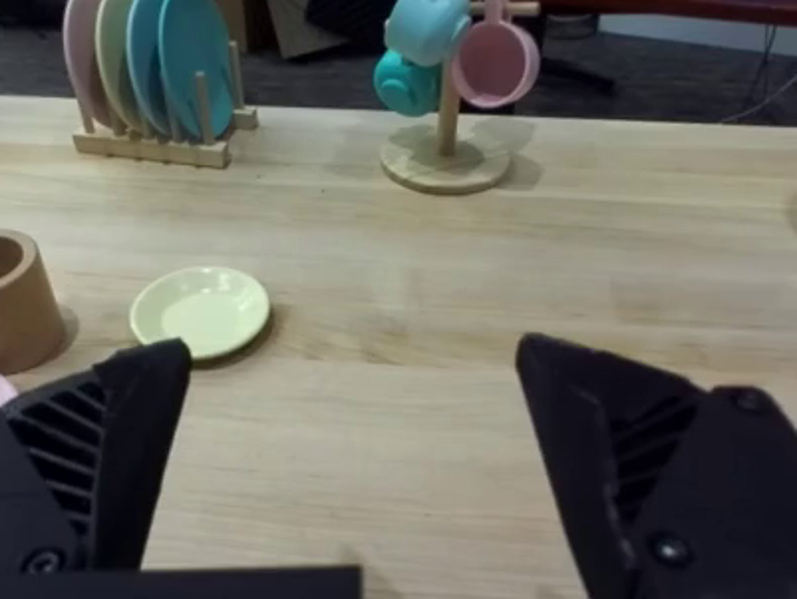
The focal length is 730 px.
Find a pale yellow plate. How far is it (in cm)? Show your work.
Pixel: (201, 307)
Endpoints: (132, 313), (269, 313)
Span in pixels = 269 - 132 = 137 px
True span ≈ 7.9 cm
Depth = focal length · true span / span in pixels = 730 · 7.9 / 137 = 42.1 cm
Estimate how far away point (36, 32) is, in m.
3.156
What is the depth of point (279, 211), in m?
0.519
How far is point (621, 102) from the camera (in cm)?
257.0
